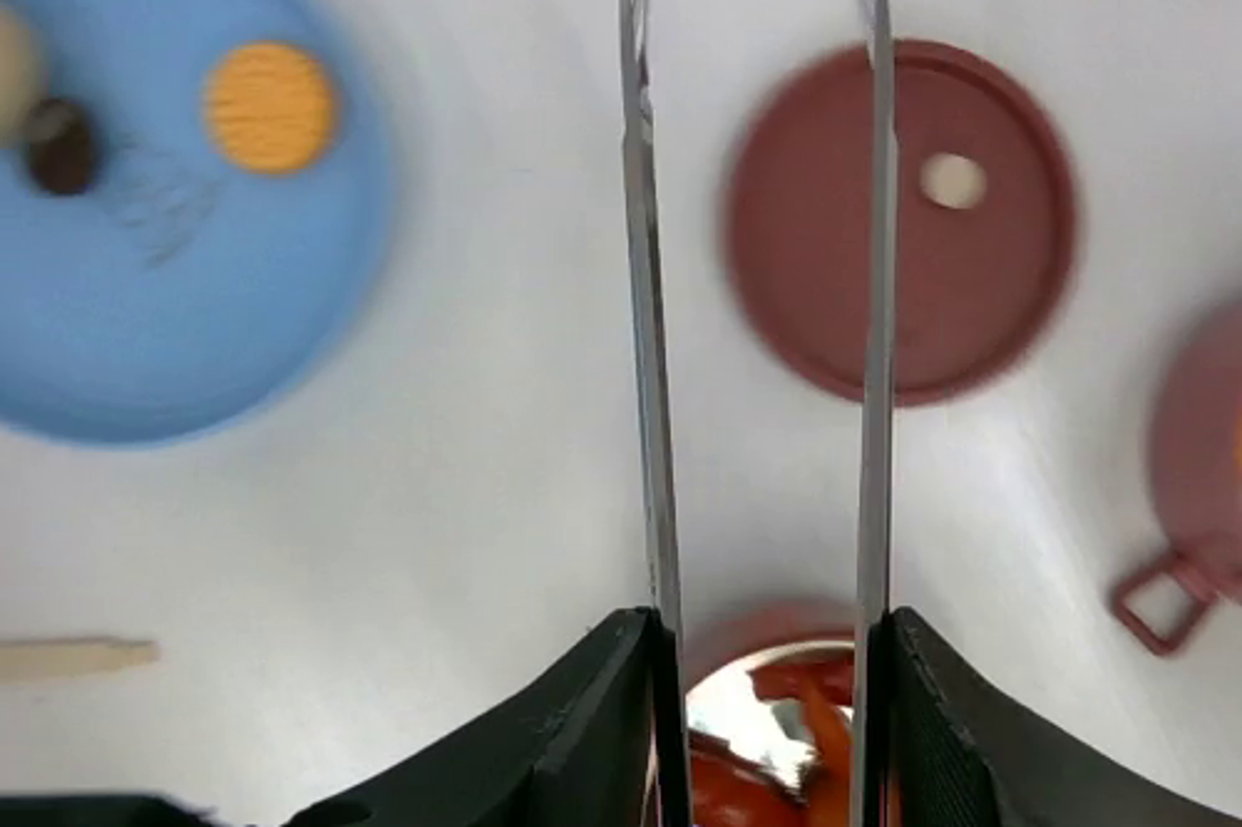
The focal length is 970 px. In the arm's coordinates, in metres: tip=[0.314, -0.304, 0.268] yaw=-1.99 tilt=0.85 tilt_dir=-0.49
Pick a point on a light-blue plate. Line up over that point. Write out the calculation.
Light-blue plate: pixel (152, 306)
Going straight down, the gripper lands at: (717, 542)
Gap right in the picture ~ -0.221 m
Gap up in the picture ~ 0.094 m
Picture right, in the arm's axes = (cos(yaw), sin(yaw)) = (cos(-1.99), sin(-1.99)) = (-0.407, -0.913)
Picture up, in the arm's axes = (-sin(yaw), cos(yaw)) = (0.913, -0.407)
Move = gap right * picture right + gap up * picture up = -0.221 * (-0.407, -0.913) + 0.094 * (0.913, -0.407) = (0.176, 0.164) m
Goal = tip + move = (0.314, -0.304) + (0.176, 0.164) = (0.490, -0.140) m
Length of the move = sqrt(0.176**2 + 0.164**2) = 0.241 m
Already lined up (within 0.02 m)? 0.241 >= 0.02, so no
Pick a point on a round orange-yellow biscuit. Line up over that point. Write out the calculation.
Round orange-yellow biscuit: pixel (267, 90)
Going straight down, the gripper lands at: (717, 542)
Gap right in the picture ~ -0.170 m
Gap up in the picture ~ 0.173 m
Picture right, in the arm's axes = (cos(yaw), sin(yaw)) = (cos(-1.99), sin(-1.99)) = (-0.407, -0.913)
Picture up, in the arm's axes = (-sin(yaw), cos(yaw)) = (0.913, -0.407)
Move = gap right * picture right + gap up * picture up = -0.170 * (-0.407, -0.913) + 0.173 * (0.913, -0.407) = (0.227, 0.085) m
Goal = tip + move = (0.314, -0.304) + (0.227, 0.085) = (0.541, -0.219) m
Length of the move = sqrt(0.227**2 + 0.085**2) = 0.242 m
Already lined up (within 0.02 m)? 0.242 >= 0.02, so no
